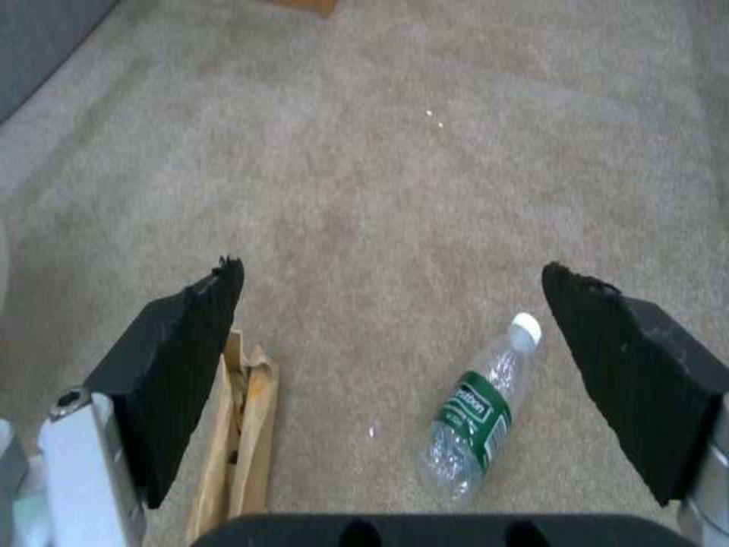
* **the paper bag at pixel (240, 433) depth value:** 37.5 cm
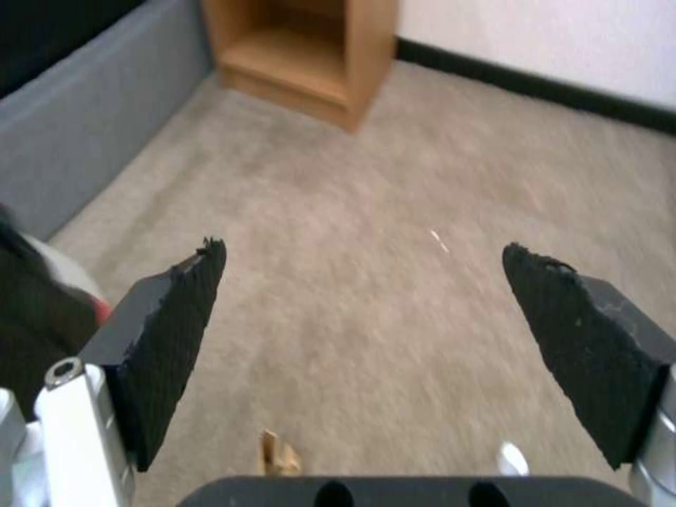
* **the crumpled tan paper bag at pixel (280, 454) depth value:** 44.4 cm
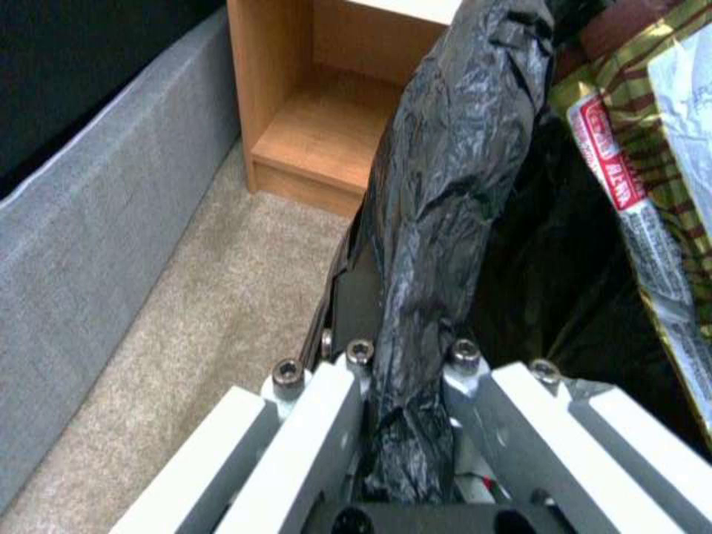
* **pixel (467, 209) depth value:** 9.7 cm
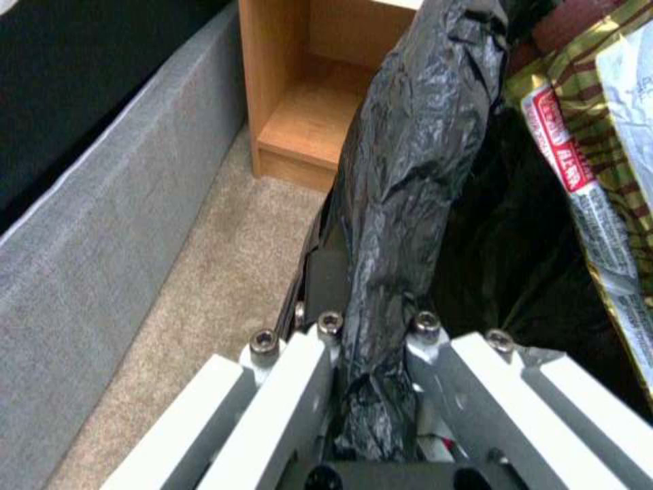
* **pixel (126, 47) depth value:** 42.3 cm
